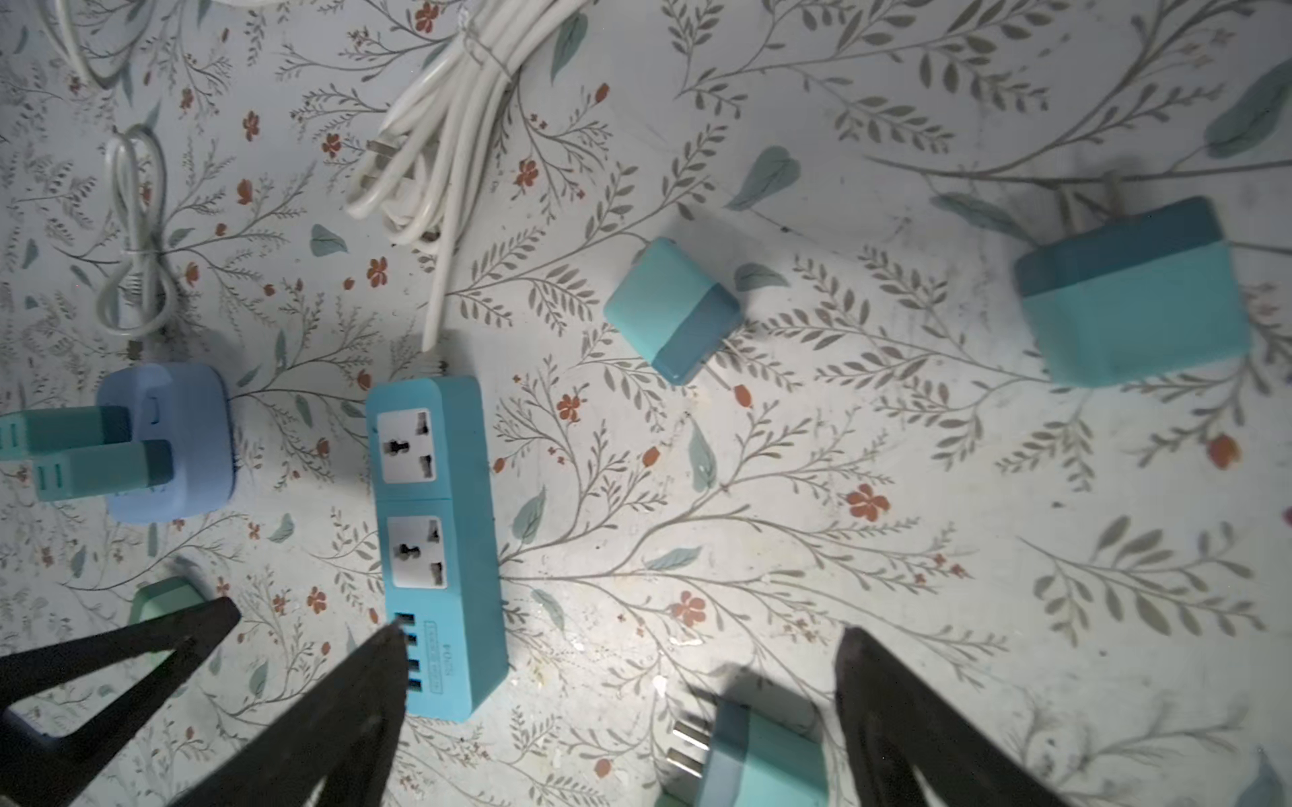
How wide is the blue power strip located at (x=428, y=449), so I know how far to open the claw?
approximately 6cm
